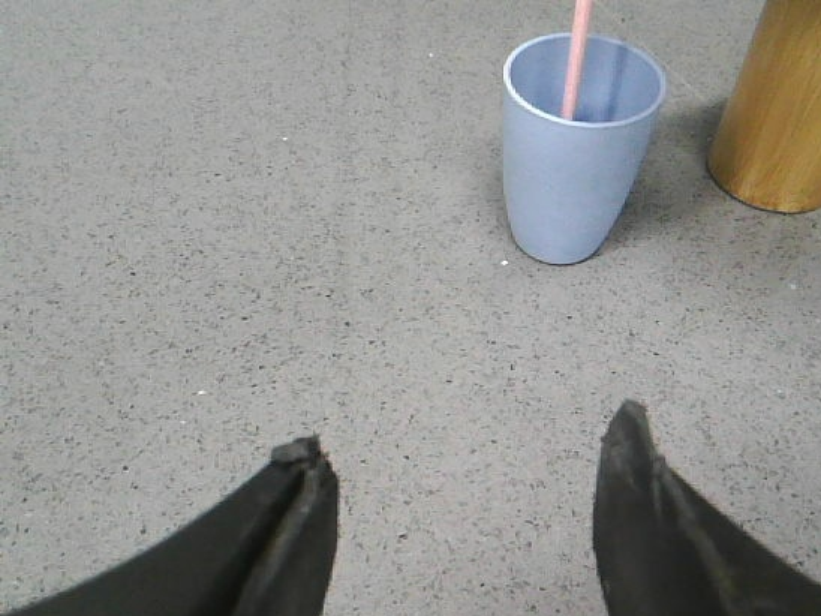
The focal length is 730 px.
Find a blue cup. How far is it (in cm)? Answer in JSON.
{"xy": [571, 171], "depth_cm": 35.2}
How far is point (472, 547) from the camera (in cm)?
31.5
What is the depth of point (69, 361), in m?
0.366
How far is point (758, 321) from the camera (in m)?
0.401
